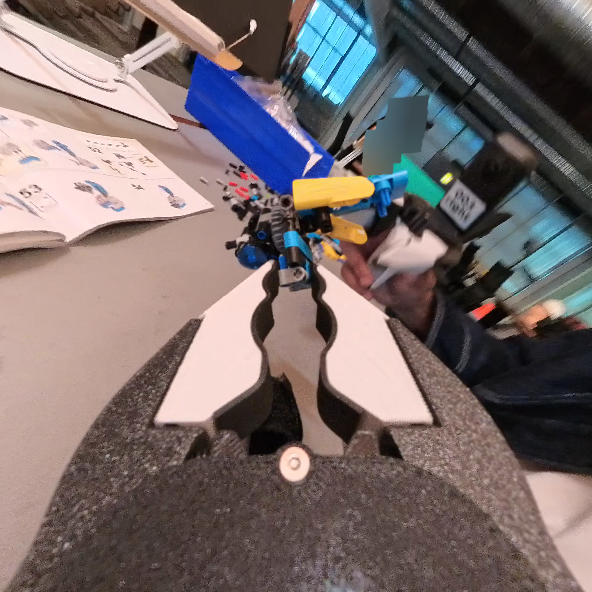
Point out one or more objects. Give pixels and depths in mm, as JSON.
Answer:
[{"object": "grey table", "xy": [99, 316], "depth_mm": 167}, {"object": "open instruction booklet", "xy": [82, 185], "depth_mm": 210}, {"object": "blue-and-yellow plastic brick model", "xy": [310, 223], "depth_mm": 142}]

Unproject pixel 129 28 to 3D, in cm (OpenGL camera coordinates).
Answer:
(-192.5, 310.8, -305.3)

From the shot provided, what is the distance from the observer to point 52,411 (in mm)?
126

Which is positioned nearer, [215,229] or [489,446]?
[489,446]

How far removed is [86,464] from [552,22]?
4.17 m

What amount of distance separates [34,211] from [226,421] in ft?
0.71

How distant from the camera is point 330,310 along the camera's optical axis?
99 mm

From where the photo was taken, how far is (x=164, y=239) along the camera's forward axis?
0.815 feet

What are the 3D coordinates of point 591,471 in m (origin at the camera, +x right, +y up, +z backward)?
(0.294, -0.174, -0.268)

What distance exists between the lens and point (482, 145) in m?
4.86

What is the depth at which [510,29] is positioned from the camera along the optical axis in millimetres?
3135

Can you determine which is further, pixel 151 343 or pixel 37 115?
pixel 37 115

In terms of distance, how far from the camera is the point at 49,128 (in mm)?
233

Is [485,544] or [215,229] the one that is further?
[215,229]

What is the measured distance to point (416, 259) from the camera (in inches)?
7.75

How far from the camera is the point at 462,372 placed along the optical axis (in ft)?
1.15

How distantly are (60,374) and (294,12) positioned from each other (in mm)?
4807

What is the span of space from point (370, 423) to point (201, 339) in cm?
5.5
